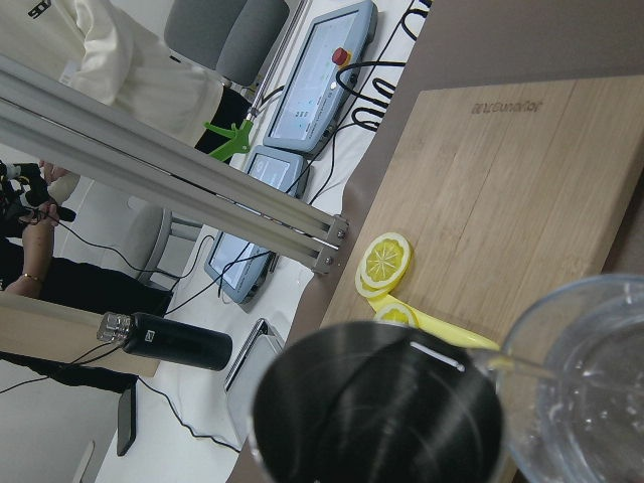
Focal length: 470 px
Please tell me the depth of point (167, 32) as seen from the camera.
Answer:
194.0 cm
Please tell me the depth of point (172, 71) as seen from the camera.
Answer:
130.8 cm
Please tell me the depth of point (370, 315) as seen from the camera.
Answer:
44.8 cm
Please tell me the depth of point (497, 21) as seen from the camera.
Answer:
47.2 cm
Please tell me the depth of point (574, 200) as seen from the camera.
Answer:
33.1 cm
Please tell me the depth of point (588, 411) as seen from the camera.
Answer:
13.2 cm
